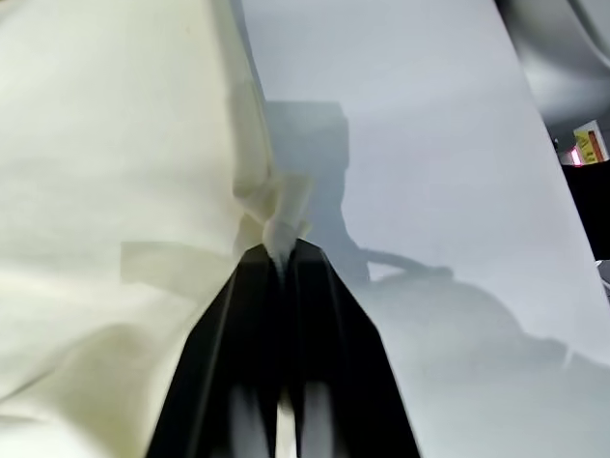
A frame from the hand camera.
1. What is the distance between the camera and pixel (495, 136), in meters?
0.135 m
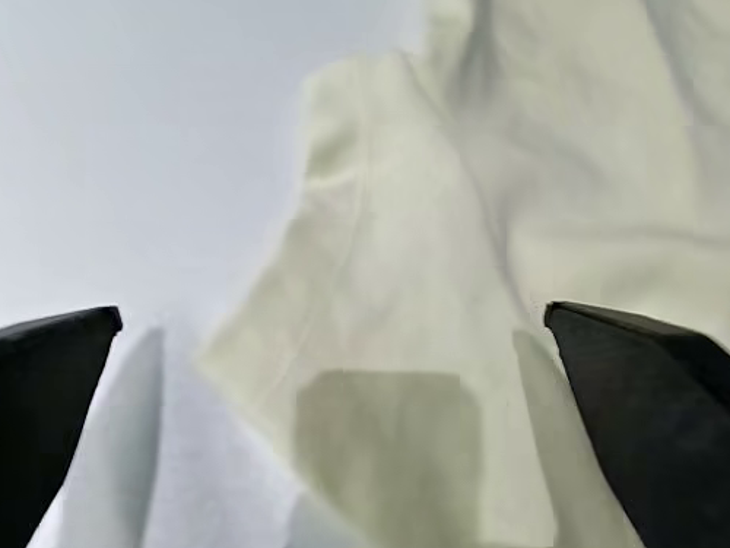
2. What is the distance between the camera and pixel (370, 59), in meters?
0.167 m
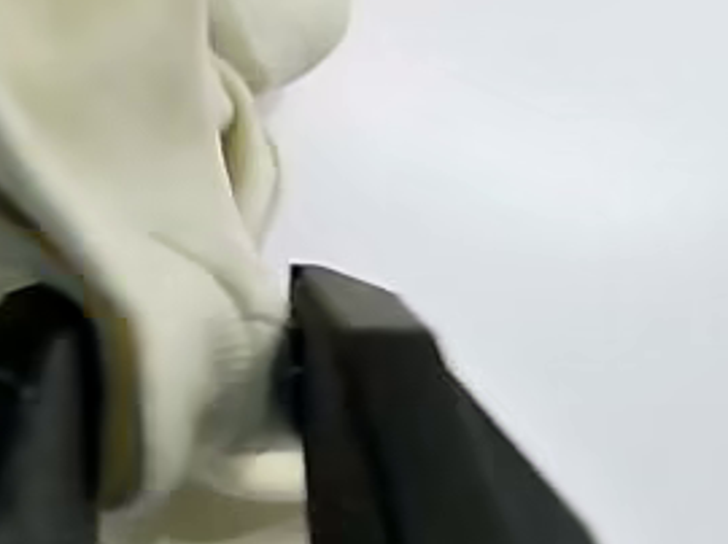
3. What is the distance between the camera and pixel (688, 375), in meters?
0.279 m
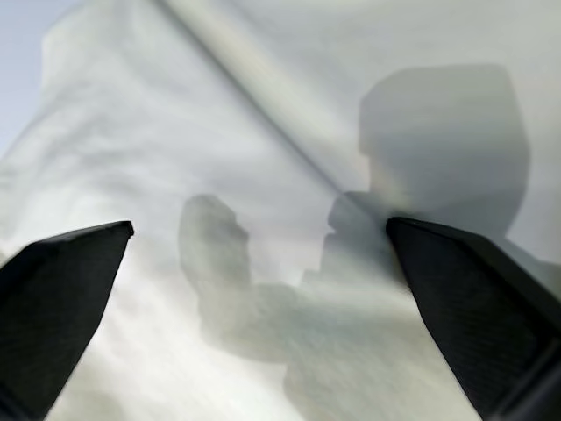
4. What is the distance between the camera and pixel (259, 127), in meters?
0.120 m
